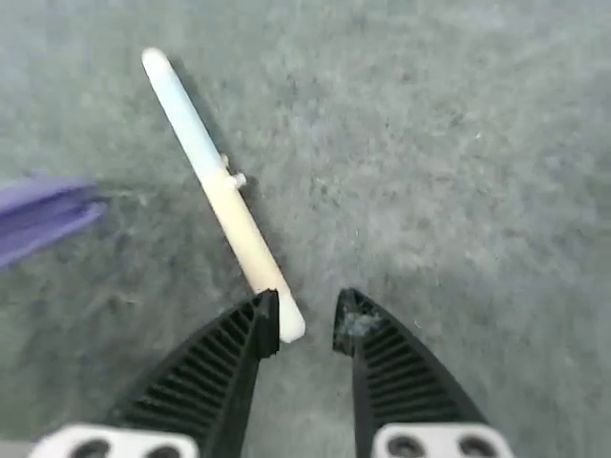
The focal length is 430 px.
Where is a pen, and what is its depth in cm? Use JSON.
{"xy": [215, 186], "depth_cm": 17.2}
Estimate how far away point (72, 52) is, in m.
0.21
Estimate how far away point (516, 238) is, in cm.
16.2
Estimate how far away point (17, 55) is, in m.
0.21
